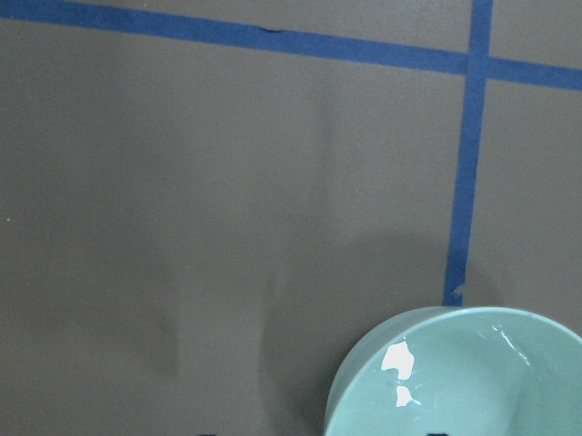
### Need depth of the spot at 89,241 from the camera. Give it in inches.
Roughly 7.0 inches.

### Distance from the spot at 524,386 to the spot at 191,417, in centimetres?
Looks like 15.1 centimetres.

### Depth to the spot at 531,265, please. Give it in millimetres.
Roughly 198 millimetres from the viewpoint.

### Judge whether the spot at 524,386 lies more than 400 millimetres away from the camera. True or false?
false

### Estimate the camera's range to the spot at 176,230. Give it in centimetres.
It's roughly 18.2 centimetres from the lens.

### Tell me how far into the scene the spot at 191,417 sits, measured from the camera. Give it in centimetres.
It's roughly 18.7 centimetres from the lens.

